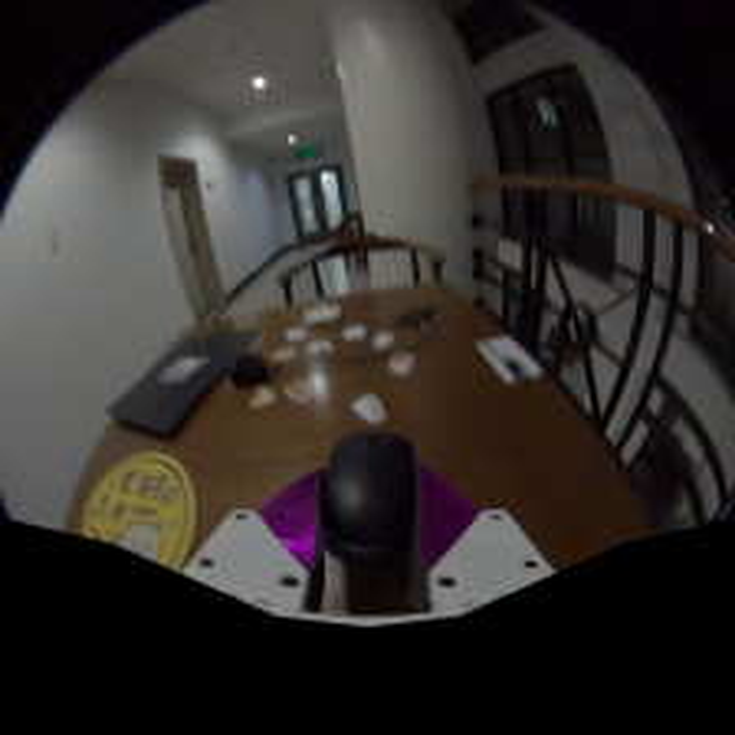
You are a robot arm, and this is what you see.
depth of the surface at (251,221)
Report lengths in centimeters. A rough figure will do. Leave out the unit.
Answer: 412
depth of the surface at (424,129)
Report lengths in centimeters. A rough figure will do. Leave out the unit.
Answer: 103
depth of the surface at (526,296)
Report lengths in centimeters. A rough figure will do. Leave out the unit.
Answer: 101
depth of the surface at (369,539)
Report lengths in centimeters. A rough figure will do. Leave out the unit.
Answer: 12
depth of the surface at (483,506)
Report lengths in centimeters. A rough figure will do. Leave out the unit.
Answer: 20
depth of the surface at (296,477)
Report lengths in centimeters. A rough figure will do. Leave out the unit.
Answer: 25
